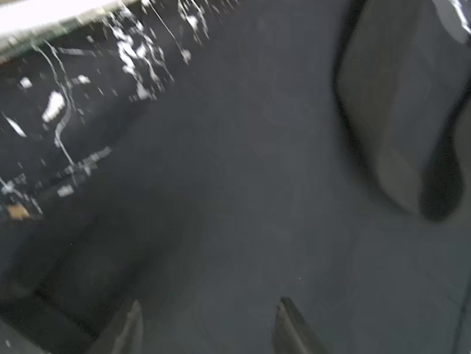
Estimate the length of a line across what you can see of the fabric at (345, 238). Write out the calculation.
Physical span ≈ 26.6 cm
Opposite edges: (173, 87), (461, 339)
Span in pixels = sqrt((461 - 173)^2 + (339 - 87)^2) = 383 px
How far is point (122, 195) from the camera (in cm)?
16.0
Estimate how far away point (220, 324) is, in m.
0.166
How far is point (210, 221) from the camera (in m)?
0.172
